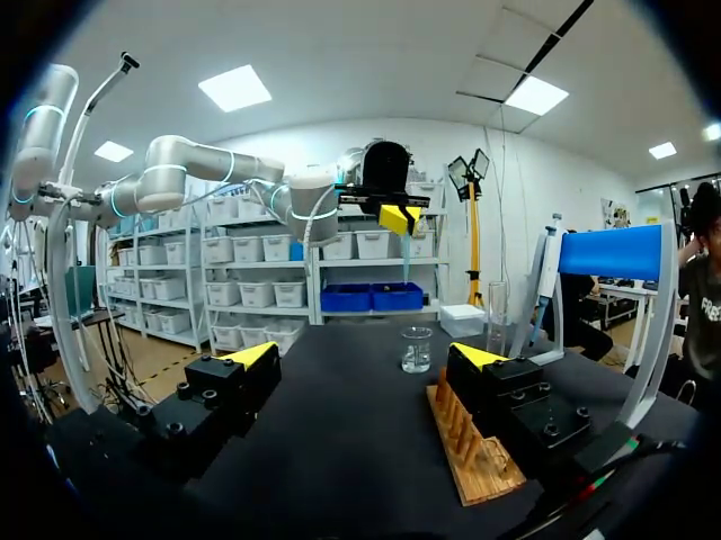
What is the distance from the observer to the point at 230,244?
1.99 metres

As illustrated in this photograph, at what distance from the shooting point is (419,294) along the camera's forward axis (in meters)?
1.90

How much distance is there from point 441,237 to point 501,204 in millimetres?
1054

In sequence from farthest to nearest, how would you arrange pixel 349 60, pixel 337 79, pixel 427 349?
pixel 337 79
pixel 349 60
pixel 427 349

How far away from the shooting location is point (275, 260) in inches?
79.84

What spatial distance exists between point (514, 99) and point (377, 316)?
2731mm

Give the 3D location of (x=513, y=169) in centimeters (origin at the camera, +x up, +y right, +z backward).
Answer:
(120.3, 187.8, -242.7)

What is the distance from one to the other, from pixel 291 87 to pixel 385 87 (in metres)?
0.93

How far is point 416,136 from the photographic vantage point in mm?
2428

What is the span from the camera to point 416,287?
6.983ft

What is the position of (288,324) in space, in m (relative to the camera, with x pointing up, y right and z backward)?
(-0.584, -0.735, -2.152)

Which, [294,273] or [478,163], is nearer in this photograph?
[478,163]

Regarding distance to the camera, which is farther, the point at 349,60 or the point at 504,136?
the point at 504,136

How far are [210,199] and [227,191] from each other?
0.55 metres

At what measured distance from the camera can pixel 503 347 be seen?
210 mm

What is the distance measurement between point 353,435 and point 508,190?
302.1 cm

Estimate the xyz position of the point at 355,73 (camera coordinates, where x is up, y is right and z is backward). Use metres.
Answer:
(1.722, -0.091, -1.642)

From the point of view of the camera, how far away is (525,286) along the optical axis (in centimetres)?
243.7

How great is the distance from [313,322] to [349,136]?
203.4 cm

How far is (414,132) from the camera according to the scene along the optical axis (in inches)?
95.53

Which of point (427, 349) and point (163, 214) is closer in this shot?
point (427, 349)

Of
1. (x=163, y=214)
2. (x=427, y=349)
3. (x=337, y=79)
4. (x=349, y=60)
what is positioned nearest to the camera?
(x=427, y=349)

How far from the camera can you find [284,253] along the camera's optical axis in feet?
6.62
